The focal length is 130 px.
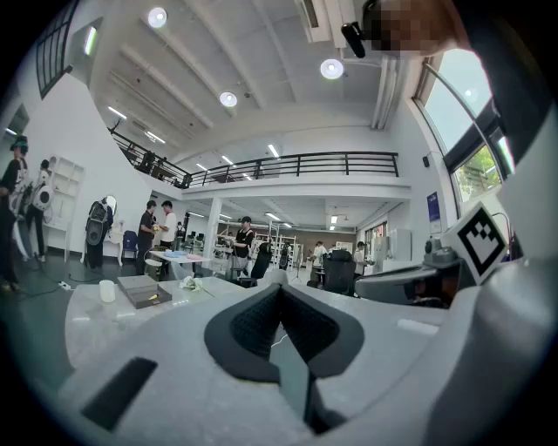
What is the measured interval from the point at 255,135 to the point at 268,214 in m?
3.343

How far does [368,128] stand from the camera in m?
3.257

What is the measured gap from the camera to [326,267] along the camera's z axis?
2.004 meters

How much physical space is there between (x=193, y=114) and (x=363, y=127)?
698.2cm

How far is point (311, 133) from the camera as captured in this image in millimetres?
3930

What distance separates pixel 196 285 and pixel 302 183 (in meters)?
3.009

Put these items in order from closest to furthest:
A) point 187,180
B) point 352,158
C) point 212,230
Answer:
point 352,158
point 212,230
point 187,180

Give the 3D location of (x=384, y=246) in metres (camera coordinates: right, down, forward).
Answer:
(2.696, 0.669, 2.818)

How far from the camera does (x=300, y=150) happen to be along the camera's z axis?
12.711ft

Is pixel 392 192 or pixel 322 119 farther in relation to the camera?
pixel 322 119

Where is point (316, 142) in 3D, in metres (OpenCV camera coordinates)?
(1.157, -2.484, 3.763)

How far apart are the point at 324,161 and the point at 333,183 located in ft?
3.309

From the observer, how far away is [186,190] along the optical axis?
4.962 meters

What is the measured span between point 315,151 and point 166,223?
4.392 meters

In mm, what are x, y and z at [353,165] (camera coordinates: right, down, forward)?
(2007, -1502, 3156)

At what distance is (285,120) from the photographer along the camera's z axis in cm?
425.7

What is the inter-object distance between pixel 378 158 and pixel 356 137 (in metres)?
1.037

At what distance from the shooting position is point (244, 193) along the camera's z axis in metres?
3.846

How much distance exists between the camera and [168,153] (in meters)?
6.308

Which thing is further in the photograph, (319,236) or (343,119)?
(319,236)

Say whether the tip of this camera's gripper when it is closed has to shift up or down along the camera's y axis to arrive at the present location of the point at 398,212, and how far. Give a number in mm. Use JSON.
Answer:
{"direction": "up", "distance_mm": 251}

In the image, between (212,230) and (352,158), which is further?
(212,230)

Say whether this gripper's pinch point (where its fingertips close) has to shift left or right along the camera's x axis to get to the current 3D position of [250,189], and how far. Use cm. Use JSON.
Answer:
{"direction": "left", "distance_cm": 86.7}

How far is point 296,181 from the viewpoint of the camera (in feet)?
10.705

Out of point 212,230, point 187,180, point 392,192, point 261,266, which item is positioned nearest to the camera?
point 261,266

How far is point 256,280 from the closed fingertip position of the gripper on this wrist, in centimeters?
180.8

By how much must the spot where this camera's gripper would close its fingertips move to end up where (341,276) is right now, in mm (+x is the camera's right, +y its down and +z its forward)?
(975, 851, 1784)
